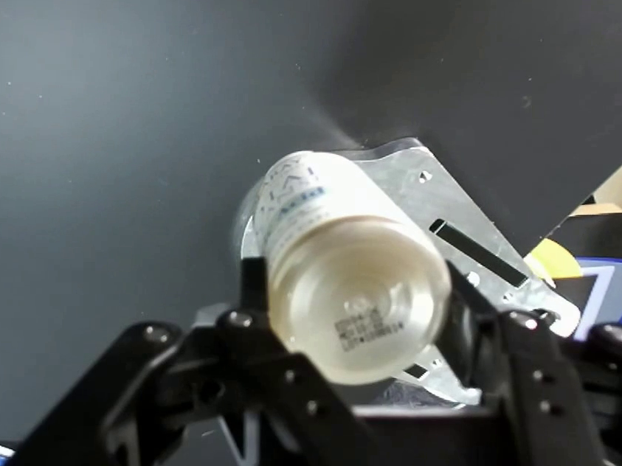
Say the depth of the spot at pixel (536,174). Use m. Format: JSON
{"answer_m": 0.413}
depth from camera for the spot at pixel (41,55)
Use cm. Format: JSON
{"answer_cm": 32.0}
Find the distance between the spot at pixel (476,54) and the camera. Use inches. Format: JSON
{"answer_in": 14.3}
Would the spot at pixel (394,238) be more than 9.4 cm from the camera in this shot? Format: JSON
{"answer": true}
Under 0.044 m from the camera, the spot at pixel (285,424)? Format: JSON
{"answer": false}
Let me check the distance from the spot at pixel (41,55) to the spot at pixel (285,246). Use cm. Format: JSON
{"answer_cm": 25.9}
